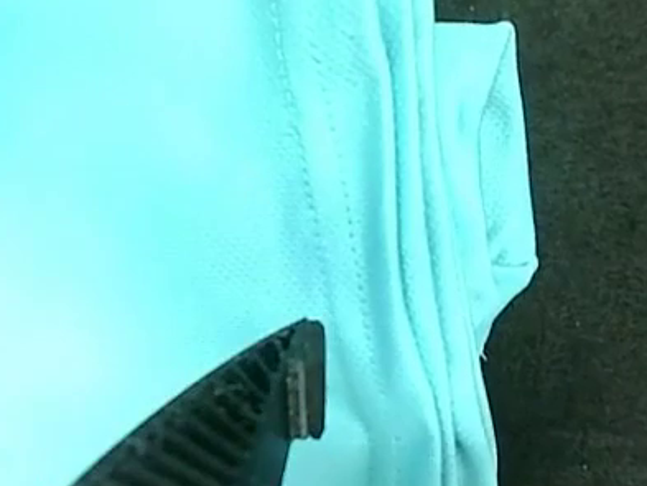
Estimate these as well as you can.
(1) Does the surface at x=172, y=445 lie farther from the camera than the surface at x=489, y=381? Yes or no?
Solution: No.
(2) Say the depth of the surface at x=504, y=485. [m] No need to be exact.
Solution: 0.18 meters.
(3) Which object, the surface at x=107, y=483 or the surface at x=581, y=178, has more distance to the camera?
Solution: The surface at x=581, y=178.
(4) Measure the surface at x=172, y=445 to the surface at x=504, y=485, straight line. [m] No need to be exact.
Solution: 0.11 meters.
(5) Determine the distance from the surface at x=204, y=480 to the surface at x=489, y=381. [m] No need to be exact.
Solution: 0.10 meters.
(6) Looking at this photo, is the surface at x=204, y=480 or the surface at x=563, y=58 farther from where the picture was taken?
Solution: The surface at x=563, y=58.
